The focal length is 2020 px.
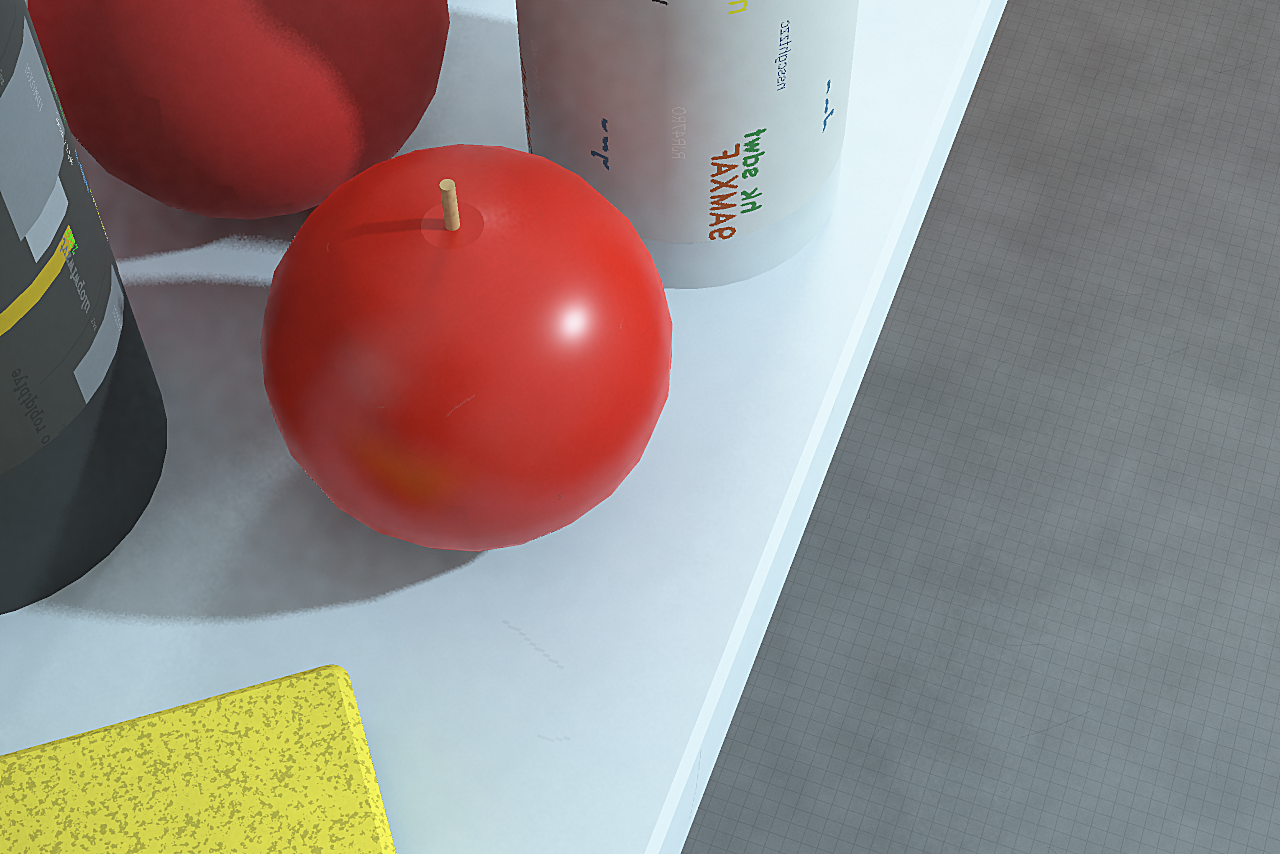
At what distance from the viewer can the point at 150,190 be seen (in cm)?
40.2

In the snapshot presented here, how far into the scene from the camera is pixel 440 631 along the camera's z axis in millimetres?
374

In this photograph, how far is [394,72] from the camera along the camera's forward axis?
1.288 ft

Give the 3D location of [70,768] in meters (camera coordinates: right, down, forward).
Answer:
(-0.094, 0.056, 0.332)

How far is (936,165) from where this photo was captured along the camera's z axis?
1.508 ft

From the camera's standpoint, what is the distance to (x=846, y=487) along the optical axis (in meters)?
1.378

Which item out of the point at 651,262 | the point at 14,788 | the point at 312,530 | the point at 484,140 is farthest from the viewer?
the point at 484,140

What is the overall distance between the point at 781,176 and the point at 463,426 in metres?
0.100

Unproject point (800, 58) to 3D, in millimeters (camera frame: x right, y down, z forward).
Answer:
(30, -68, 375)

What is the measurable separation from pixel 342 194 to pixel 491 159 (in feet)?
0.088

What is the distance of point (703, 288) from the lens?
1.377ft

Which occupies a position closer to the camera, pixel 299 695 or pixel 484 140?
pixel 299 695

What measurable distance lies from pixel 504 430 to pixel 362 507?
0.108ft

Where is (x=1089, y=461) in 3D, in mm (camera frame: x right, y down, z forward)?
(309, 24, 1388)

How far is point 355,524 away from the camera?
1.271 ft

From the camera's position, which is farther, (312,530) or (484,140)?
(484,140)

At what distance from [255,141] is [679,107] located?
81mm

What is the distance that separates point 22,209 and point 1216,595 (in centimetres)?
112.6

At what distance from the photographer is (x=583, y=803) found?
354 millimetres

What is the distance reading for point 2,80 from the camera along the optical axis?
30.1 centimetres

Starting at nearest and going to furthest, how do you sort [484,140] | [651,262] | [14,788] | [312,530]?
[14,788] → [651,262] → [312,530] → [484,140]

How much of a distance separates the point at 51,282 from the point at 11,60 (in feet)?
0.137
